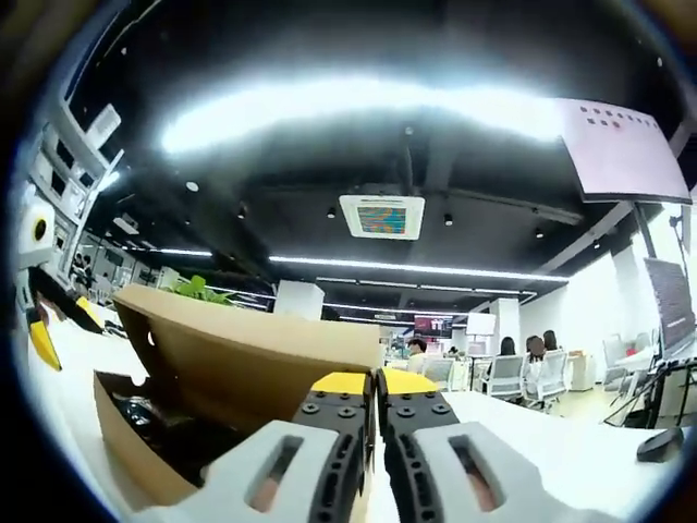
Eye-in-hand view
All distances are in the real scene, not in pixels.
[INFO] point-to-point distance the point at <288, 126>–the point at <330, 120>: 0.43 m
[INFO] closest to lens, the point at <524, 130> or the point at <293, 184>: the point at <524, 130>
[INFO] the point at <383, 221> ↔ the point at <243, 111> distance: 2.09 m
